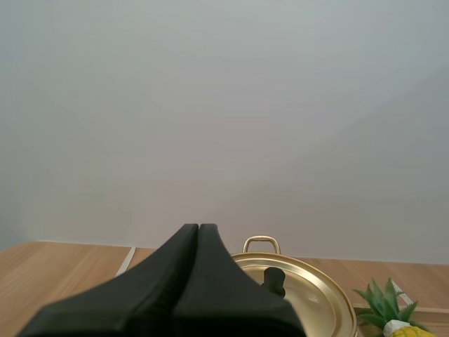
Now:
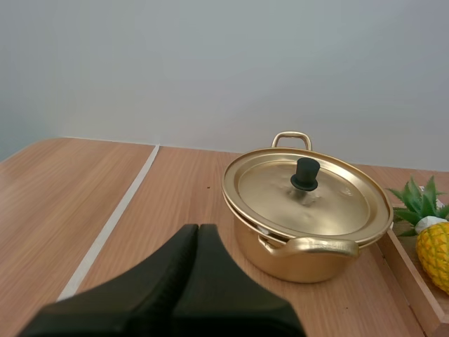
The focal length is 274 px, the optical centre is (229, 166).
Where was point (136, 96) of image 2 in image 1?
[116, 201]
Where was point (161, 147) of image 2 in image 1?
[137, 248]
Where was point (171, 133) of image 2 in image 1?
[148, 235]
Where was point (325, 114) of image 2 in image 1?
[292, 214]
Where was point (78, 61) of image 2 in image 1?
[64, 170]
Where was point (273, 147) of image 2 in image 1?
[244, 252]
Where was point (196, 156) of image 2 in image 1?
hidden
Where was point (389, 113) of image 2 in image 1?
[348, 211]
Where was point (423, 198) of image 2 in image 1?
[384, 302]
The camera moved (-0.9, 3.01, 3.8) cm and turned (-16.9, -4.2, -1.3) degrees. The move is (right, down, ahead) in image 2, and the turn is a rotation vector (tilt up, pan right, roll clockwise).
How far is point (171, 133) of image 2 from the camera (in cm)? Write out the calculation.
Same point in image 1: (148, 235)
Lens distortion: small
With the camera's turn undone = (148, 235) rotated by (16.9, 4.2, 1.3) degrees = (171, 151)
Parallax in y = 151 − 133 = 18 px
Pixels from centre = 151 − 166 = -15 px
Depth = (focal length × move down − pixels from centre × move ahead) / parallax = (274 × 3.01 − (-15) × 3.8) / 18 = (824.74 − (-57)) / 18 = 881.74 / 18 = 49.0 cm
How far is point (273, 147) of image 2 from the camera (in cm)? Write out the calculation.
Same point in image 1: (244, 252)
Lens distortion: small
With the camera's turn undone = (244, 252) rotated by (16.9, 4.2, 1.3) degrees = (262, 169)
Parallax in y = 169 − 147 = 22 px
Pixels from centre = 169 − 166 = 3 px
Depth = (focal length × move down − pixels from centre × move ahead) / parallax = (274 × 3.01 − 3 × 3.8) / 22 = (824.74 − 11.4) / 22 = 813.34 / 22 = 37.0 cm
